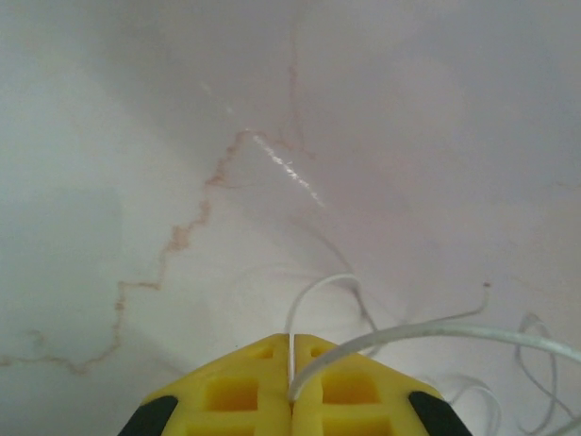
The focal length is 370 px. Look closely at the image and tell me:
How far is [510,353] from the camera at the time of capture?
0.673 ft

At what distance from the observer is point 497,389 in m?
0.198

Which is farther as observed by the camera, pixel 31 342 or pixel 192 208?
pixel 192 208

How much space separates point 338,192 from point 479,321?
11.1cm

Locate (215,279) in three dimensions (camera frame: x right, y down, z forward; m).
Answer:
(-0.024, 0.020, 0.119)

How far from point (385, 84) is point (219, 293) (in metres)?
0.111

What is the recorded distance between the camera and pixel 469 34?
19.1 cm

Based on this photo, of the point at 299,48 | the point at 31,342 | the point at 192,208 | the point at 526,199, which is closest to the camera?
the point at 31,342

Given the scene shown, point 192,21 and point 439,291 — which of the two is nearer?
point 192,21

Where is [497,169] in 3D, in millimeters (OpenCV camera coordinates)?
(113, -26, 202)

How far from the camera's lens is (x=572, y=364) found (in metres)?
0.240

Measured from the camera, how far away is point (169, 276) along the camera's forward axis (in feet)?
0.366

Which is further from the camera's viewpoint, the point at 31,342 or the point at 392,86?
the point at 392,86

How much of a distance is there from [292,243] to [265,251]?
0.011 m

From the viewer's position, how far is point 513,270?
0.208m

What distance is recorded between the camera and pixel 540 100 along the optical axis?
0.228m

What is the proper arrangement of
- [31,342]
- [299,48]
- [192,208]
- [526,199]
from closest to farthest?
[31,342], [192,208], [299,48], [526,199]

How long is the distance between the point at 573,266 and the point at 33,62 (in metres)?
0.304

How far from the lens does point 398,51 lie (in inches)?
6.46

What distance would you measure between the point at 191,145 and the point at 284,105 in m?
0.038

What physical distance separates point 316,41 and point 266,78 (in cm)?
2.8

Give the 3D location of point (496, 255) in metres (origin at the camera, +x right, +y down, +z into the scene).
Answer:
(0.111, 0.020, 0.200)

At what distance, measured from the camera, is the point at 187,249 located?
11.5 centimetres
